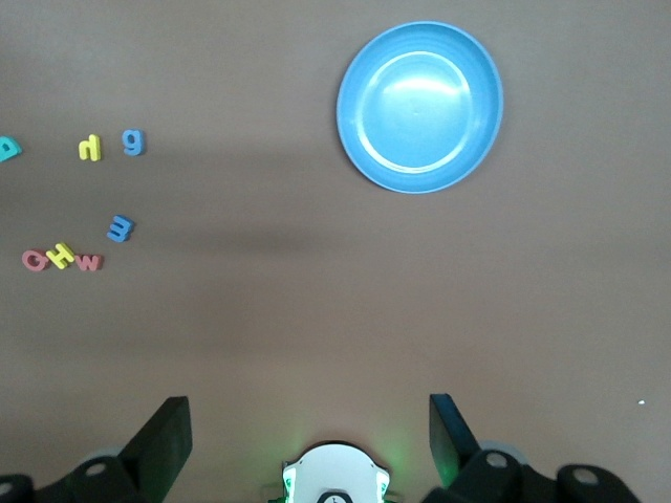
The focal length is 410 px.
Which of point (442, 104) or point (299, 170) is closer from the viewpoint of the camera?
point (442, 104)

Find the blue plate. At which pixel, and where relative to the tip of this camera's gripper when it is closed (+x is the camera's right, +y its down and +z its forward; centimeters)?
(419, 108), offset (11.3, -24.0, 34.1)

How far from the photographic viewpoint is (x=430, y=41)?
47.5 centimetres

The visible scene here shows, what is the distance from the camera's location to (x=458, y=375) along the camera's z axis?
64.5cm

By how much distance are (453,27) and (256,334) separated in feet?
1.612

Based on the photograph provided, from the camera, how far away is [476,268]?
57.9 cm

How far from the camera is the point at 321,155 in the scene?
53.1cm

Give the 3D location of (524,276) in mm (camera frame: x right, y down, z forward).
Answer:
(269, 33, 581)

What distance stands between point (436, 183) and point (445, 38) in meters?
0.170

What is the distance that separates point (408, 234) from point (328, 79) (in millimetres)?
228

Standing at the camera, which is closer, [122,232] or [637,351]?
[122,232]

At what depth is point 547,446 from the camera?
2.269 ft

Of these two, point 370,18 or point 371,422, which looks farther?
point 371,422

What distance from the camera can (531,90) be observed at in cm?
49.7

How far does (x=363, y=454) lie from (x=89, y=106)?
67.6 centimetres

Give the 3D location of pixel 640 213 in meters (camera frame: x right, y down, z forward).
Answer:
(0.410, -0.054, 0.545)

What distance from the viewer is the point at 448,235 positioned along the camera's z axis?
0.564 m

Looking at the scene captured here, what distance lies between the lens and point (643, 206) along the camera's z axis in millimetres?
542
